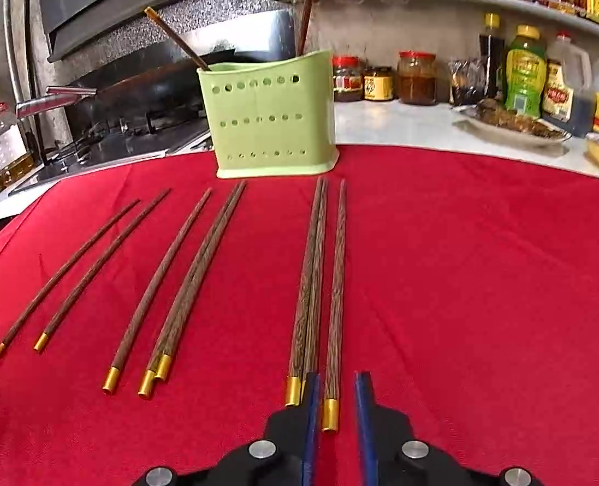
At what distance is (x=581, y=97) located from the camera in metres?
0.503

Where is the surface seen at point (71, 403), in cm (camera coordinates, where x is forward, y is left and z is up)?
(15.4, 14.5, -8.9)

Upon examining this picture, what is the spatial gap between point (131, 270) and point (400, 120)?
1.693 feet

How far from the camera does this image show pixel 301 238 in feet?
0.858

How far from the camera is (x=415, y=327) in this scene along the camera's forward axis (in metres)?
0.174

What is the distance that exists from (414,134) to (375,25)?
415 mm

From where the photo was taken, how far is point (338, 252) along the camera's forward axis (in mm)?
236

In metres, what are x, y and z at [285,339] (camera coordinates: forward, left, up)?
(0.180, 0.008, -0.052)

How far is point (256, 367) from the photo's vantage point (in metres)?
0.166

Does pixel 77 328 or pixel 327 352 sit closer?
pixel 327 352

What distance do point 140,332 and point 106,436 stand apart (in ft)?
0.246

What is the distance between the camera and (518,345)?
0.495 ft

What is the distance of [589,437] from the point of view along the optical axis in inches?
3.74

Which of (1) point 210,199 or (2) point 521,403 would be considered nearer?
(2) point 521,403

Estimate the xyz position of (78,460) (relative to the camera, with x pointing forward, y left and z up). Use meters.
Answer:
(0.123, 0.124, -0.107)

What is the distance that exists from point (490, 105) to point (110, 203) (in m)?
0.658

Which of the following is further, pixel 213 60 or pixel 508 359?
pixel 213 60

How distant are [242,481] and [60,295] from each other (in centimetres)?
28.1

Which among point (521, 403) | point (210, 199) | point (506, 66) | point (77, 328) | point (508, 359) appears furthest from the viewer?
point (506, 66)

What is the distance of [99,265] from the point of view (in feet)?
0.895

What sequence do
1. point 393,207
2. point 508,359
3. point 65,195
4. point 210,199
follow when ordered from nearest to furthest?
point 508,359 → point 393,207 → point 210,199 → point 65,195

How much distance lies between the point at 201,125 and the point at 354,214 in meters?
0.523

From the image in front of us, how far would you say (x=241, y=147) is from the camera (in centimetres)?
37.0
